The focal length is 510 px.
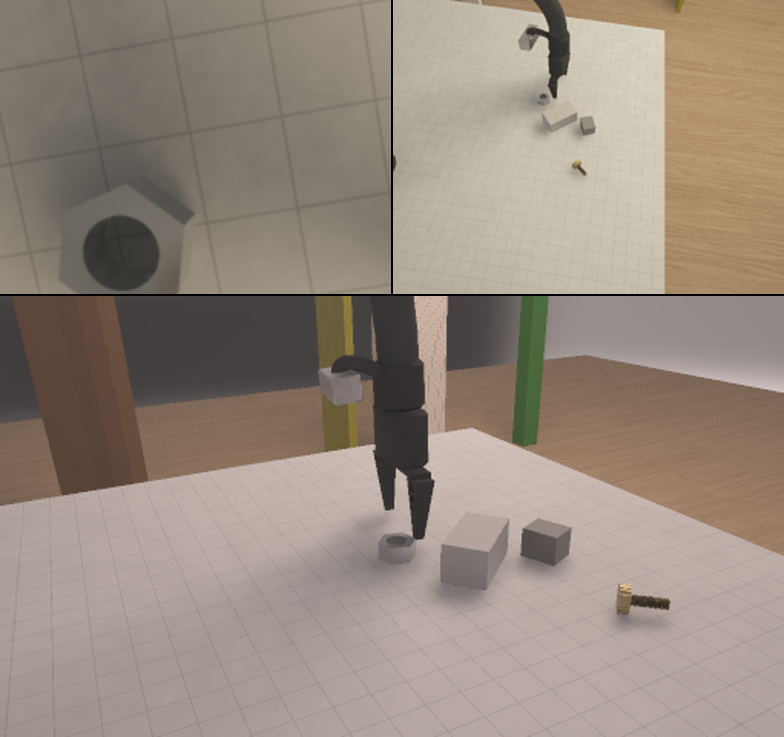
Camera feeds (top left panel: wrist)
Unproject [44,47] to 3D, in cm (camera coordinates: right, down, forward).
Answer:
(-4.3, -2.8, 15.4)

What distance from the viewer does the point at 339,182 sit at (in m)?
0.14

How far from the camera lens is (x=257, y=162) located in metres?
0.15

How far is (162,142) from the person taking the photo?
0.492 feet

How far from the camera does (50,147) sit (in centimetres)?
15.5

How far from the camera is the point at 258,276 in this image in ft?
0.49

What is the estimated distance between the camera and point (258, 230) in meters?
0.15

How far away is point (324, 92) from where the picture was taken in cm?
14.1

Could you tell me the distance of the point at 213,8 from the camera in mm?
145

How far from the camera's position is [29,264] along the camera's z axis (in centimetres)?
15.9
